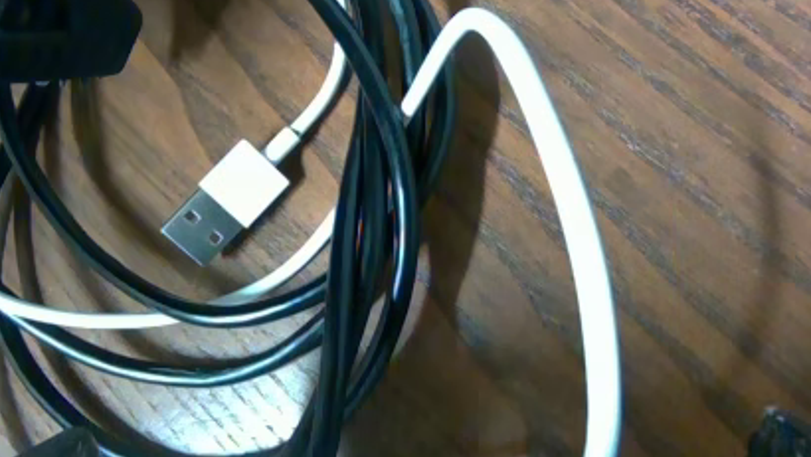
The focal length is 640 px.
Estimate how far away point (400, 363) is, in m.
0.13
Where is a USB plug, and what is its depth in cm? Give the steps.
Pixel: (246, 182)
Endpoints: (180, 249), (268, 161)
Size in pixels = sqrt((268 - 180)^2 + (249 - 161)^2) = 124 px
Actual size ≈ 2.7 cm
Distance = focal length * actual size / size in pixels = 640 * 2.7 / 124 = 13.9 cm
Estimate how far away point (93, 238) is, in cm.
15.0
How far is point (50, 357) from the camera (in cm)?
14.8
